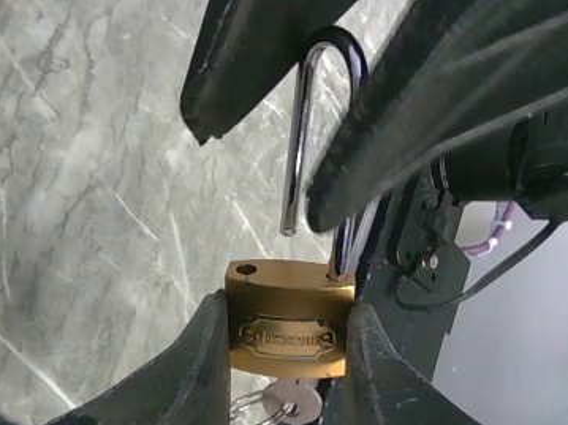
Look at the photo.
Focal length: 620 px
Which is farther out, the surface at (312, 184) or the surface at (369, 266)?
Answer: surface at (369, 266)
Work out how far the surface at (538, 89) is from the camera's viewpoint. Answer in centimetres. Round it. Leave out the unit.
Answer: 13
How far from the camera would you say the surface at (519, 7) is, in centimetres? Round it. Leave out the unit.
Answer: 10
If I drew a straight line from the surface at (369, 266) to the surface at (337, 266), how long would it be, in centimetres? Round it. Leave out the unit.
Answer: 28
